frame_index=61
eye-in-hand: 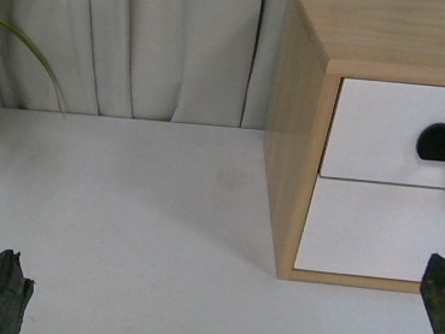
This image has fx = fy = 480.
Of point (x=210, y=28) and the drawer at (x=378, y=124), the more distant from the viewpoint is point (x=210, y=28).
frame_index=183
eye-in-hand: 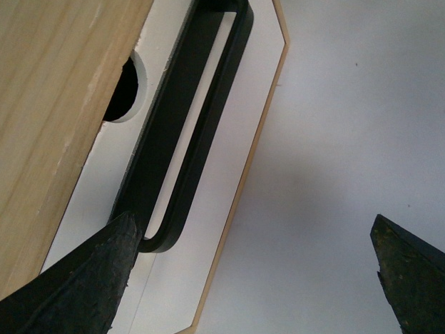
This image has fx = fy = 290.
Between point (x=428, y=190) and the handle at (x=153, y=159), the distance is 23 cm.
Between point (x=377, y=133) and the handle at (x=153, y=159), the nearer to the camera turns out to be the handle at (x=153, y=159).
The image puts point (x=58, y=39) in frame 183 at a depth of 16 cm.
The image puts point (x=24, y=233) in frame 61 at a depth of 46 cm.
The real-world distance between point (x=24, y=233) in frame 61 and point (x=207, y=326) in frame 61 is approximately 21 cm.
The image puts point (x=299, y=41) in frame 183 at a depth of 34 cm.
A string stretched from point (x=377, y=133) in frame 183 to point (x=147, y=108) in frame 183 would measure 22 cm.
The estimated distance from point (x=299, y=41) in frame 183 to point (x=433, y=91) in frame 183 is 15 cm.
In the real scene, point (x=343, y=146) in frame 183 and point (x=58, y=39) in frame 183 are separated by 25 cm, point to point.
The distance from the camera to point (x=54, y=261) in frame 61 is 43 cm.
